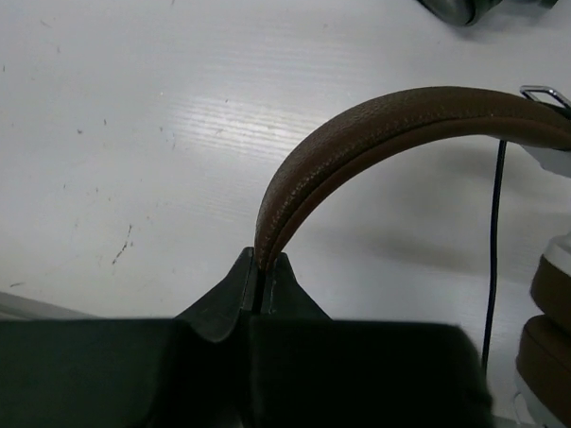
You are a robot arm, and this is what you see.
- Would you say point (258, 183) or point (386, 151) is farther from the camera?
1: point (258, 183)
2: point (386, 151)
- 1
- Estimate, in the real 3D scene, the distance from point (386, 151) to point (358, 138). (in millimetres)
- 9 millimetres
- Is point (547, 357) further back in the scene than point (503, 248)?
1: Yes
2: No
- 2
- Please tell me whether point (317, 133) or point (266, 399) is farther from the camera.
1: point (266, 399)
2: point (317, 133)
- 2
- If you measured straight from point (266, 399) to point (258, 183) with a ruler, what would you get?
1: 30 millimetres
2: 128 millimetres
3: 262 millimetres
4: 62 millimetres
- 3
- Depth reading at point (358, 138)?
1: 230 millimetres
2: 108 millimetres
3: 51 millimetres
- 2
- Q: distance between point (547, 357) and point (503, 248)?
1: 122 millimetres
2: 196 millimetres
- 1
